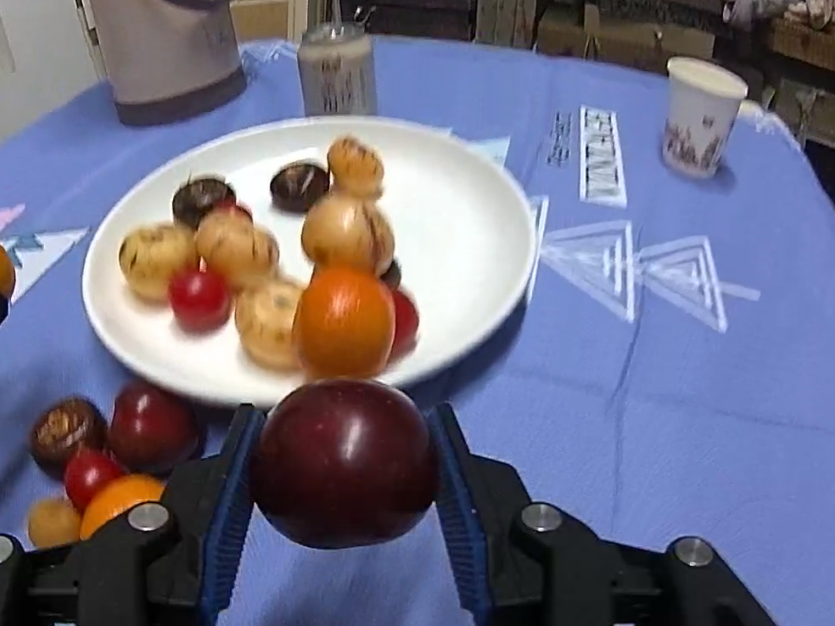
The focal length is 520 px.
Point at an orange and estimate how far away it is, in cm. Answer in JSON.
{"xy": [343, 323], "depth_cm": 19.2}
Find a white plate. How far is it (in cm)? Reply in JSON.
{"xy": [456, 212], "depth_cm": 32.3}
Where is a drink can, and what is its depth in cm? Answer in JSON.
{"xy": [333, 51], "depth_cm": 39.1}
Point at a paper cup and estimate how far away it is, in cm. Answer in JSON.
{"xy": [706, 93], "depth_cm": 30.5}
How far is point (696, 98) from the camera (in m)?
0.32
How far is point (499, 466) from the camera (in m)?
0.09
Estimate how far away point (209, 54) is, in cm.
50.0
